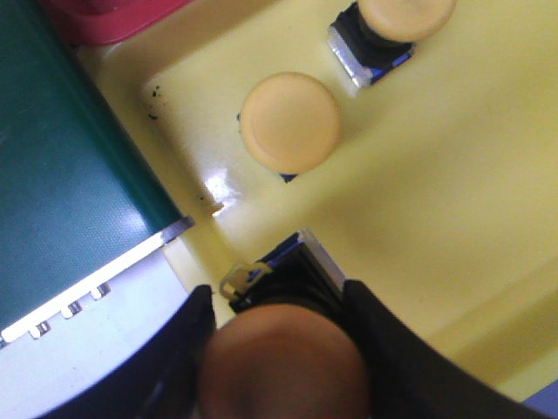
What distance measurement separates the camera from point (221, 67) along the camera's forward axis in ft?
0.78

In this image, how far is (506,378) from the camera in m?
0.22

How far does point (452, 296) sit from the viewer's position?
0.801ft

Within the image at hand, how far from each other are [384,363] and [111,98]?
0.17 meters

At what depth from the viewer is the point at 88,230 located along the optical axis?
0.17 m

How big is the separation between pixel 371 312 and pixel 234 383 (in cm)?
3.3

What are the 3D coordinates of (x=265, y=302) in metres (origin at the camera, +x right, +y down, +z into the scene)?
(-0.003, 0.026, 0.107)

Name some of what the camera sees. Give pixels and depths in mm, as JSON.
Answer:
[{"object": "held yellow button", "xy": [283, 358], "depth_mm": 86}, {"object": "red tray", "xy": [113, 19], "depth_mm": 204}, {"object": "yellow tray", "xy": [453, 192], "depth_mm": 243}]

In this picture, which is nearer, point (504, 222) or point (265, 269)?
point (265, 269)

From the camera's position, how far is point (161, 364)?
76 mm

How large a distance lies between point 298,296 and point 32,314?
4.64 inches

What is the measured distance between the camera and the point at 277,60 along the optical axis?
0.24 meters

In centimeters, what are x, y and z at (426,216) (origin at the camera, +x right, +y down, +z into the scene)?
(8.5, 0.9, 24.2)

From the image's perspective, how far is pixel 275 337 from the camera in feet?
0.29

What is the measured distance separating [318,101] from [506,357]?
173 millimetres

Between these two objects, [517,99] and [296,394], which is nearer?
[296,394]

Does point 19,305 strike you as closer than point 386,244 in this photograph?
Yes

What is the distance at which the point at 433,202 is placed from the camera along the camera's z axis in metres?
0.24
